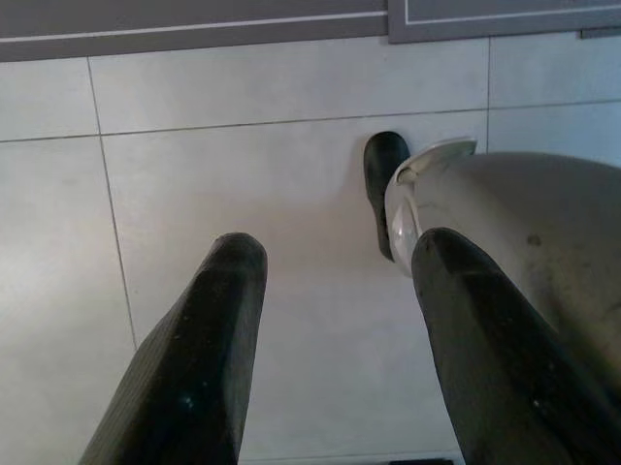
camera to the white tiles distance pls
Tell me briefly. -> Maybe 0.562 metres.
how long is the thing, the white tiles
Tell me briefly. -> 0.568 metres or so.
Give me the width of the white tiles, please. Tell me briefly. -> Looks like 0.104 metres.
